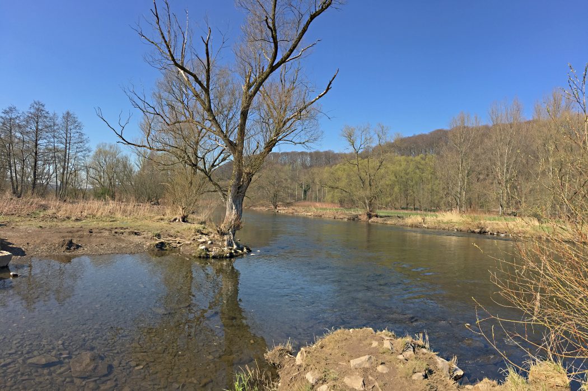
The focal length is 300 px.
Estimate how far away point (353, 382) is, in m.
3.256
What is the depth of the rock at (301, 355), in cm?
407.4
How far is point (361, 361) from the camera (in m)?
3.576
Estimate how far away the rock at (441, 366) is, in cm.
361.4
